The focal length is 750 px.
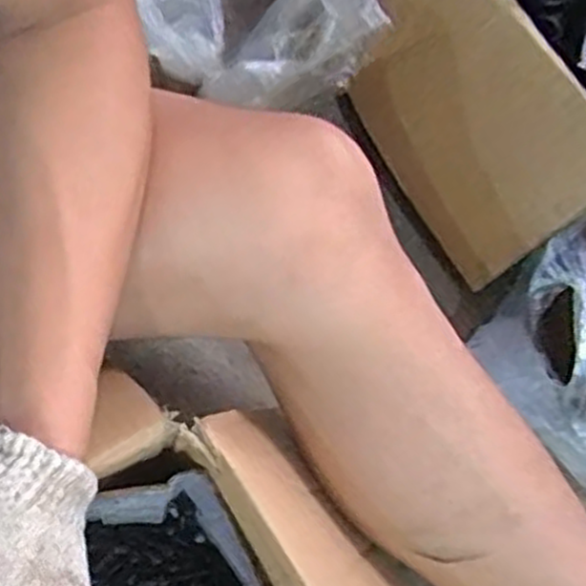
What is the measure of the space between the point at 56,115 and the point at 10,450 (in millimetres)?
150

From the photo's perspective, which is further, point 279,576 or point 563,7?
point 563,7

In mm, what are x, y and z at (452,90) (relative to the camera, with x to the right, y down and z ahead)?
(108, -138, 606)

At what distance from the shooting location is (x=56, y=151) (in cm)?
33.8

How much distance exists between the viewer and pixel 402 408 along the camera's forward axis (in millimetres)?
423

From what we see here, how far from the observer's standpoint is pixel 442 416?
0.424m

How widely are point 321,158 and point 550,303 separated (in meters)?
0.221

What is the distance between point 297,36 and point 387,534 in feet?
1.231

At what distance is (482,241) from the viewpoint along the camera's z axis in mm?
605

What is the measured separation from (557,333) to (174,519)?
284mm

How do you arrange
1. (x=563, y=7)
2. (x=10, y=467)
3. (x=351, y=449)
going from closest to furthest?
(x=10, y=467) < (x=351, y=449) < (x=563, y=7)

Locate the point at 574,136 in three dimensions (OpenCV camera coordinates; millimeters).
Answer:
(176, -95, 557)

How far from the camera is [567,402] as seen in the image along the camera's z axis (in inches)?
21.62

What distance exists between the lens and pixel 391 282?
0.429 m

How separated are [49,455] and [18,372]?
0.141 ft

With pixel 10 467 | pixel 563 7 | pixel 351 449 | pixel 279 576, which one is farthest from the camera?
pixel 563 7

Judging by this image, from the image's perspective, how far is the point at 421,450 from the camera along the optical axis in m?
0.423

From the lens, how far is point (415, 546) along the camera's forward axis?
43.2 centimetres

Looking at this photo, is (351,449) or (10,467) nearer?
(10,467)

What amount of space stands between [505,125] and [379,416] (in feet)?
0.846

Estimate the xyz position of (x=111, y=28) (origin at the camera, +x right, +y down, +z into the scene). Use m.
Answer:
(-0.085, -0.117, 0.360)

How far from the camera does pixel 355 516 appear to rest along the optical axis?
44.1 cm
